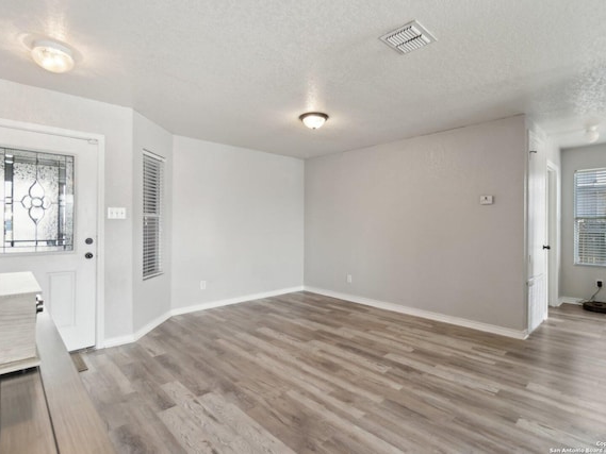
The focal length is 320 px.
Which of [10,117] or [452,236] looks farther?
[452,236]

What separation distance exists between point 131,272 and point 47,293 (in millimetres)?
749

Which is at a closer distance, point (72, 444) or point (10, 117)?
point (72, 444)

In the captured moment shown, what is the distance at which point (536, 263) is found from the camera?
13.6 ft

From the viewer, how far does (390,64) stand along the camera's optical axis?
2594mm

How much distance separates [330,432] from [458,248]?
3064 mm

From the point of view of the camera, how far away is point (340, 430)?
6.85ft

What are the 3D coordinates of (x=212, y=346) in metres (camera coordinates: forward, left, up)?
(3.46, 0.97, -1.28)

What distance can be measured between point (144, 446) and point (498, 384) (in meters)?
2.67

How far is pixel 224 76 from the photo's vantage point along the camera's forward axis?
279 cm

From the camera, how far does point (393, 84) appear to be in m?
2.96

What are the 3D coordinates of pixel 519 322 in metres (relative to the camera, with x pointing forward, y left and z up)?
(3.74, -2.49, -1.10)

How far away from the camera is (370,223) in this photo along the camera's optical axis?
530cm

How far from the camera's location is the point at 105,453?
1.96ft

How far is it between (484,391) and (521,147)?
274 centimetres

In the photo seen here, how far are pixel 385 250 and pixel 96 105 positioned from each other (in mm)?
4187

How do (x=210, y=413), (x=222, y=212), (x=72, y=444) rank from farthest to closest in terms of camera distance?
1. (x=222, y=212)
2. (x=210, y=413)
3. (x=72, y=444)

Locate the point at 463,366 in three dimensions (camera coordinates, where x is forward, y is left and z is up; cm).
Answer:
(302, -149, -130)

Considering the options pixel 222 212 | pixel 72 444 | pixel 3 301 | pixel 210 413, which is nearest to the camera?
pixel 72 444

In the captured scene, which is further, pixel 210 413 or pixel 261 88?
pixel 261 88

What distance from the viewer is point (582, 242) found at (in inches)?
216

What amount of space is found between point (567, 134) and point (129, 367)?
6.19 meters

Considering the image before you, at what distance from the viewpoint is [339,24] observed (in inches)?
81.9
